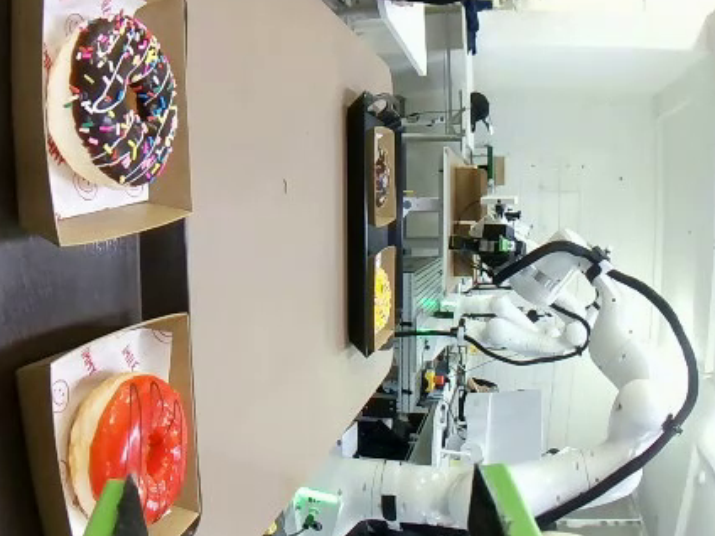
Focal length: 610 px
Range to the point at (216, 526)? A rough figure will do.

49 cm.

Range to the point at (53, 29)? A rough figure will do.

27 cm.

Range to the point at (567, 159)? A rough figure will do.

435 cm.

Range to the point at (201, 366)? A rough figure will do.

47 cm.

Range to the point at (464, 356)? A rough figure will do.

297 cm.

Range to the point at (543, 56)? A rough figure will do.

373 cm.

